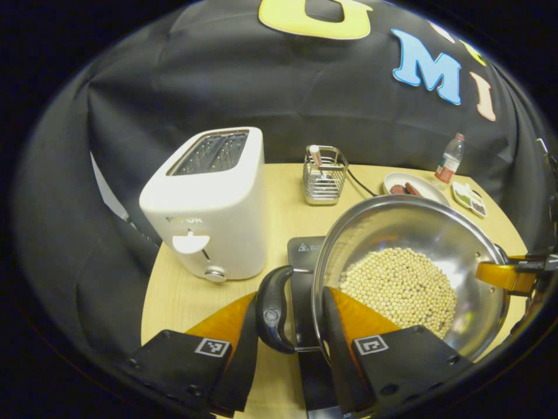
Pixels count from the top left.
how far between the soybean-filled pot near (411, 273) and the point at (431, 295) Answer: Roughly 5.2 cm in a straight line.
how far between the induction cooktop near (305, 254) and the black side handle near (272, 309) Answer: Roughly 14.1 cm in a straight line.
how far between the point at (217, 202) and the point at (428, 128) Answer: Roughly 71.9 cm in a straight line.
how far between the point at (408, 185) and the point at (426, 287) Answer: Roughly 34.9 cm in a straight line.
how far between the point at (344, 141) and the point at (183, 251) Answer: Roughly 52.5 cm in a straight line.
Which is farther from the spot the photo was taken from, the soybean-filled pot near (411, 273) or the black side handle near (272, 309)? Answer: The soybean-filled pot is further.
